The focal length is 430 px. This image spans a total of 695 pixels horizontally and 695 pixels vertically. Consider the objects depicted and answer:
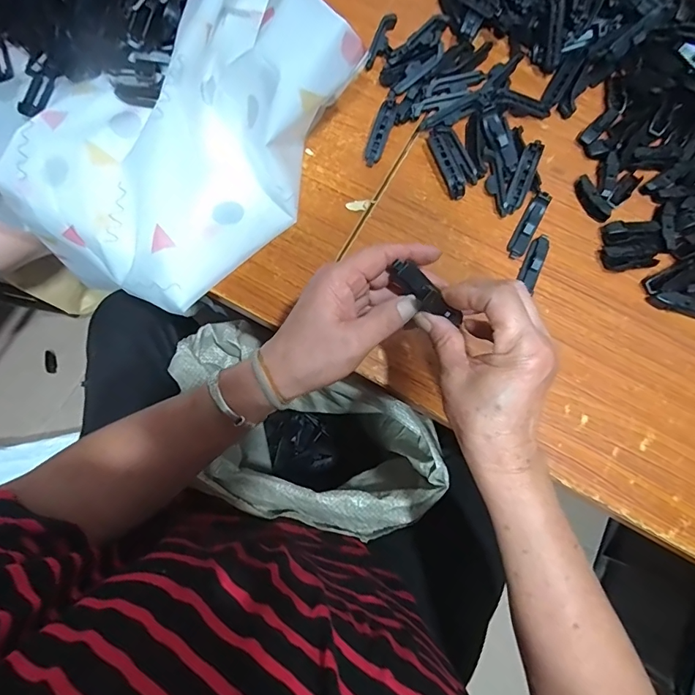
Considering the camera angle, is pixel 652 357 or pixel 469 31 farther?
pixel 469 31

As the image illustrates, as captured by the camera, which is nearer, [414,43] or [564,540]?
[564,540]

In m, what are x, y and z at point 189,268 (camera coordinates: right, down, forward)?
(-0.154, -0.077, 0.415)

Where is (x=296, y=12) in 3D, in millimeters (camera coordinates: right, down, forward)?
(-40, -266, 338)

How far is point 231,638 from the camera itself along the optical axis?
9.11 inches

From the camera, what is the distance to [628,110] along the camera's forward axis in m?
0.468

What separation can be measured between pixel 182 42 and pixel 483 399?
44.1cm

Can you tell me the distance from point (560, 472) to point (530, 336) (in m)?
0.196

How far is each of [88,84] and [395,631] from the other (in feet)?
1.919

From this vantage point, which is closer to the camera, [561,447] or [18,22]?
[561,447]

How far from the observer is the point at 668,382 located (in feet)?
1.332

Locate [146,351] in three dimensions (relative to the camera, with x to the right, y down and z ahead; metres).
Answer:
(-0.242, 0.005, 0.513)

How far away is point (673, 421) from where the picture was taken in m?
0.397

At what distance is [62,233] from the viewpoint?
0.450 m

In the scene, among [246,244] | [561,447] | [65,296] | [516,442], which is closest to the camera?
[516,442]

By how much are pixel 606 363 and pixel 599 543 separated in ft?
2.285

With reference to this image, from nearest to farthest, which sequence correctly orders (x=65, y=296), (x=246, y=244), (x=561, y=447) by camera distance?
1. (x=561, y=447)
2. (x=246, y=244)
3. (x=65, y=296)

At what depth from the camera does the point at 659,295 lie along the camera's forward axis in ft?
1.363

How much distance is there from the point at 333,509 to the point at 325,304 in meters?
0.253

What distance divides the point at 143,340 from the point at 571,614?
49.3 centimetres

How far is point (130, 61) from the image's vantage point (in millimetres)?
446

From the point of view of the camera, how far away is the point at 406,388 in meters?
0.404

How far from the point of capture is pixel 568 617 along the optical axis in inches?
10.38
